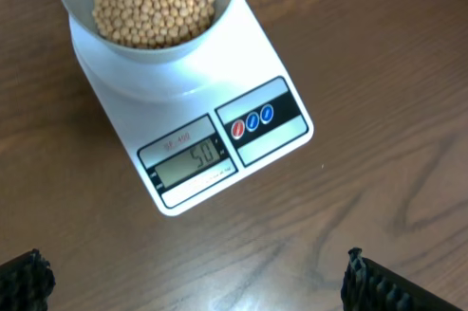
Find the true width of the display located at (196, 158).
Approximately 0.7 in.
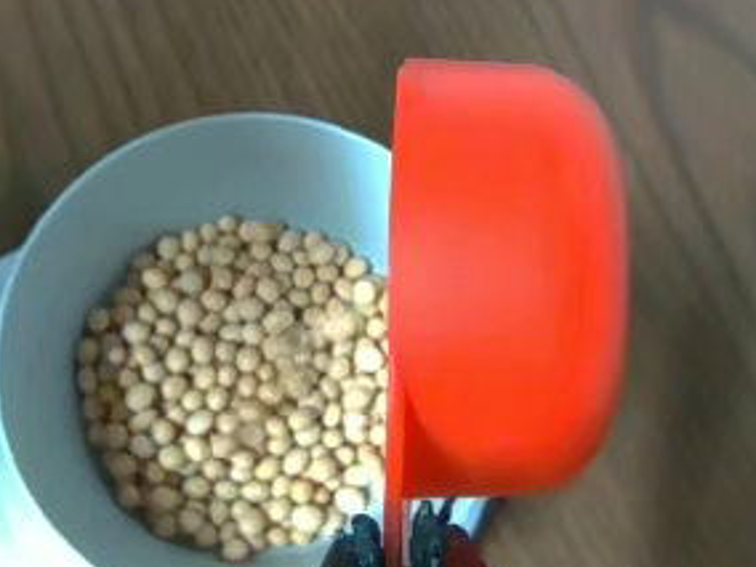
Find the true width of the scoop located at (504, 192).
Approximately 1.0 in.
